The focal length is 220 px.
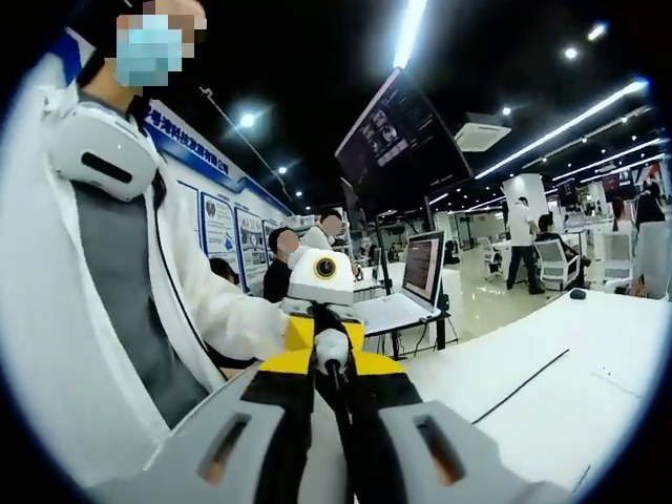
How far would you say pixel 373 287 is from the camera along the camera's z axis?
144.0 cm

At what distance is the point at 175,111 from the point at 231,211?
4.737 ft

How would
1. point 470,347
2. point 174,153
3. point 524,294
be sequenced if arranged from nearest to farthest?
1. point 470,347
2. point 174,153
3. point 524,294

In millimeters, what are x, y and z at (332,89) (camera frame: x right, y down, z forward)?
(-42, -1774, 1922)

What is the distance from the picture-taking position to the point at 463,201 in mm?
5112

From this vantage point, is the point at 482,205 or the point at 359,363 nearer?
the point at 359,363

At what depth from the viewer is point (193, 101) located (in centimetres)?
145.4

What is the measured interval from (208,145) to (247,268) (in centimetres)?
163.8

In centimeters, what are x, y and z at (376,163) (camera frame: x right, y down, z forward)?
(14.8, -33.1, 75.7)

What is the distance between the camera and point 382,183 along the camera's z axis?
79.3 cm

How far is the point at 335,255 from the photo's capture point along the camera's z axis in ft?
0.875

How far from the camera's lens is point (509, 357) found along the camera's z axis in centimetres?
43.0

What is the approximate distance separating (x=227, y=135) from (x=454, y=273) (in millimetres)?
3018

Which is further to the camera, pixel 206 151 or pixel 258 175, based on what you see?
pixel 258 175

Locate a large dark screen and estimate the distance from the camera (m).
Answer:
(399, 143), 0.596 m

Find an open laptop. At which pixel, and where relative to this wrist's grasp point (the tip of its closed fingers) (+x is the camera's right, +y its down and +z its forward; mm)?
[422, 269], offset (294, -6, 597)

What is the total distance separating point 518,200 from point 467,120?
59.34 inches

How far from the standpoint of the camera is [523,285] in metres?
2.859

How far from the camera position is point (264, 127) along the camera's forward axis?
2.393 metres
